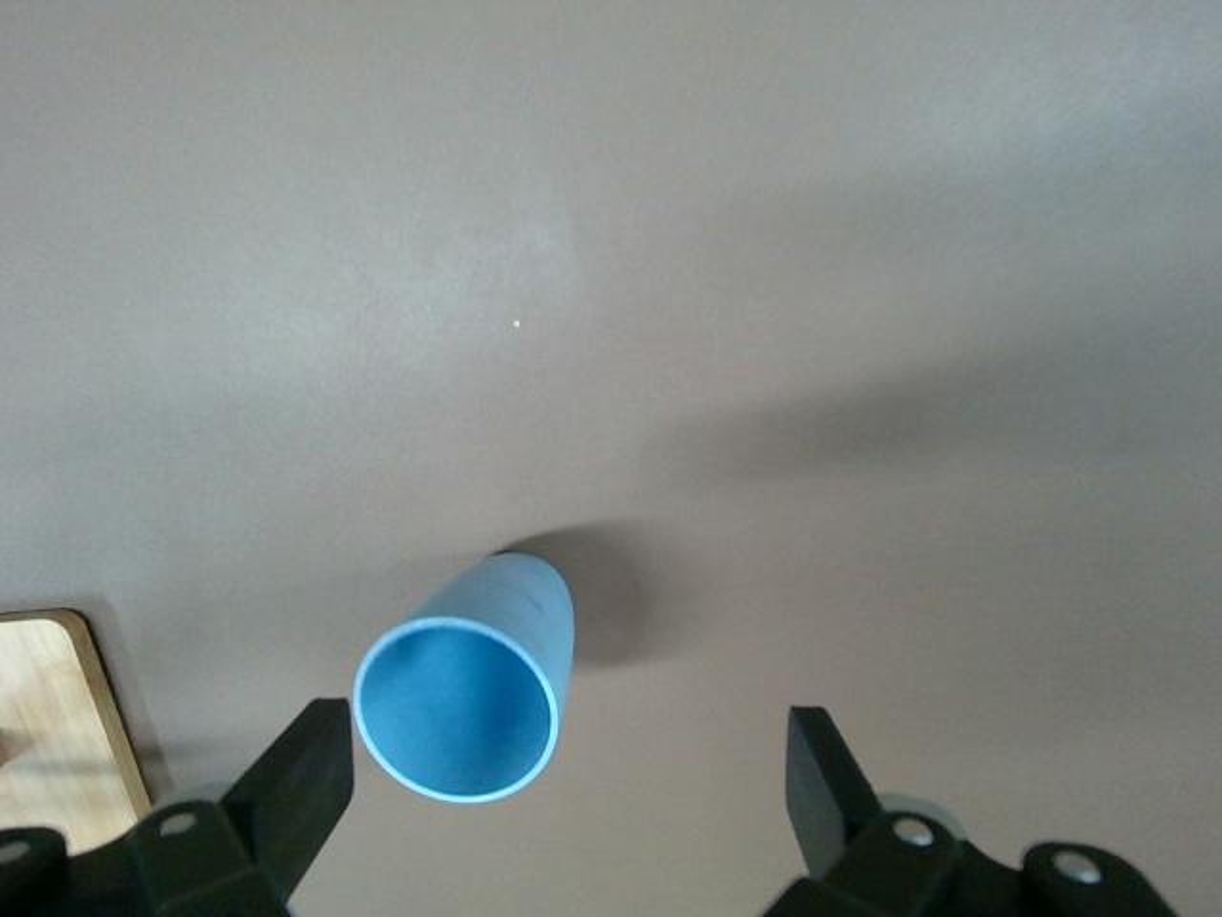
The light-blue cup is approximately 10 cm in width.
